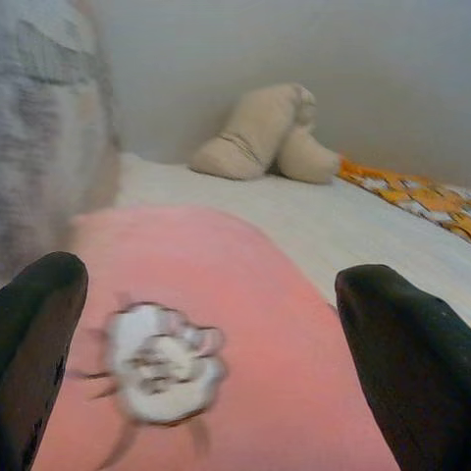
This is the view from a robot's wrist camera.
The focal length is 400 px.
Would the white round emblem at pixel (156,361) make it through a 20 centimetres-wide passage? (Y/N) Y
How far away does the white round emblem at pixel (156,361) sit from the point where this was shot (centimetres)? Roughly 23.4 centimetres
